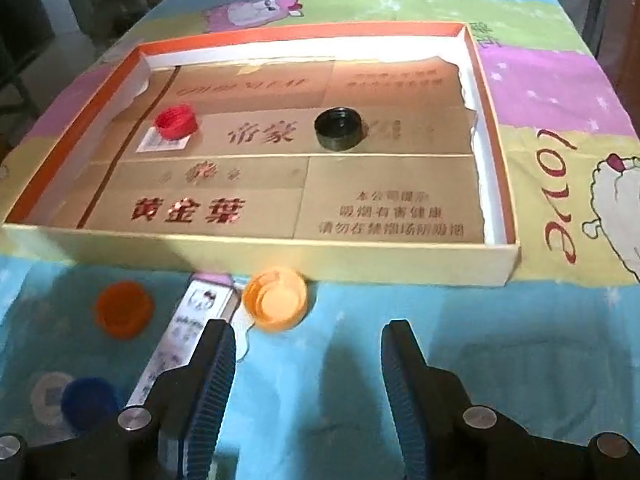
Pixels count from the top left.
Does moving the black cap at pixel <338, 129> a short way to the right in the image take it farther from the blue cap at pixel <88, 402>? yes
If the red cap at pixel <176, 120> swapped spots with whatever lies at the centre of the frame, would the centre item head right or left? left
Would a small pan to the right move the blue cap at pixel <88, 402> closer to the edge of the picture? yes
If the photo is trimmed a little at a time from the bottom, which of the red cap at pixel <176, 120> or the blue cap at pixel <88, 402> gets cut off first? the blue cap
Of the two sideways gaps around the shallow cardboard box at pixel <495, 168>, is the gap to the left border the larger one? yes
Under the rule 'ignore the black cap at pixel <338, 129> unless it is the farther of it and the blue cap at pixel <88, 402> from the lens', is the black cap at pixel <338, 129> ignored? no
